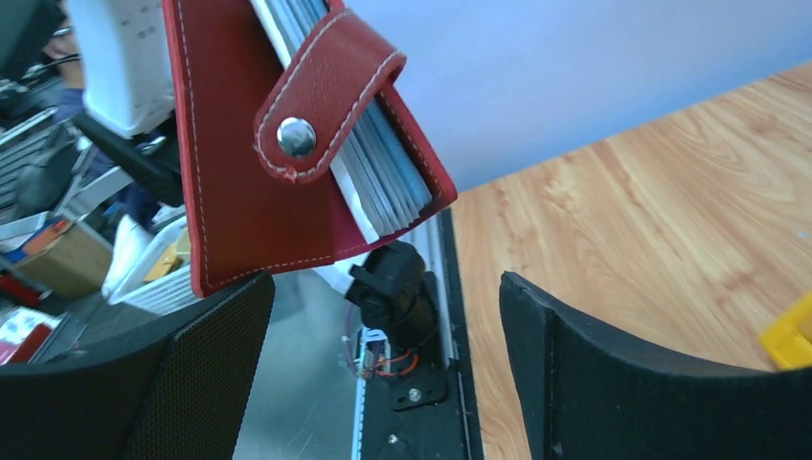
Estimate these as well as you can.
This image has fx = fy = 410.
Operator: Does the strap have a width larger than 9 millimeters?
Robot: Yes.
Operator: Check the length of the strap. Use mm.
Robot: Approximately 47 millimeters.
Operator: How far off is the strap from whoever took this picture (mm)?
Robot: The strap sits about 105 millimeters away.
